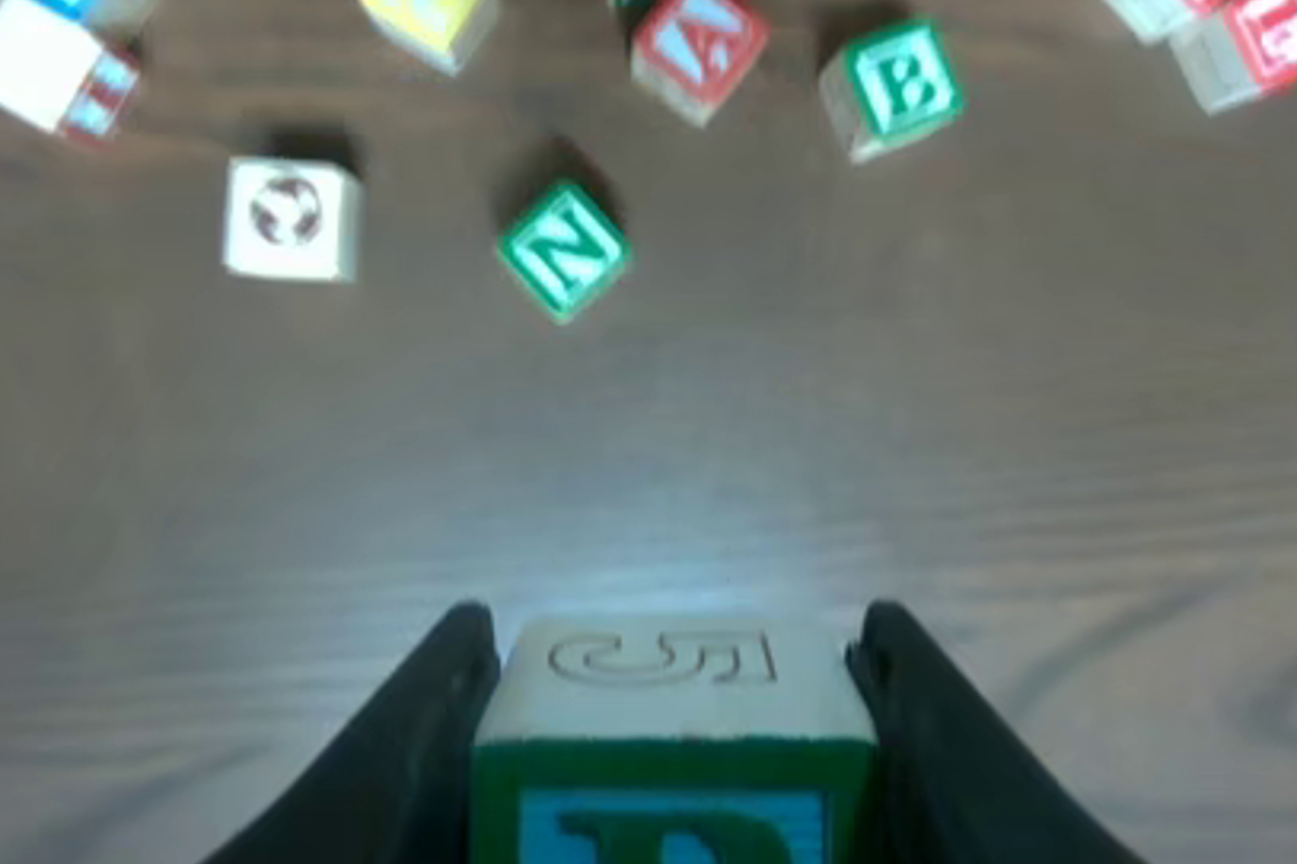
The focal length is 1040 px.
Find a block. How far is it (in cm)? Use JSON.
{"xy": [673, 744], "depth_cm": 7.0}
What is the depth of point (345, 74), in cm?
32.3
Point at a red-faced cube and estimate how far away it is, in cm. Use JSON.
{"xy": [702, 33], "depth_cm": 29.9}
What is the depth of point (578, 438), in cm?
32.5
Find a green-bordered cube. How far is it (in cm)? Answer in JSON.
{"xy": [887, 78], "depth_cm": 30.4}
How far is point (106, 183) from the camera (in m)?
0.32
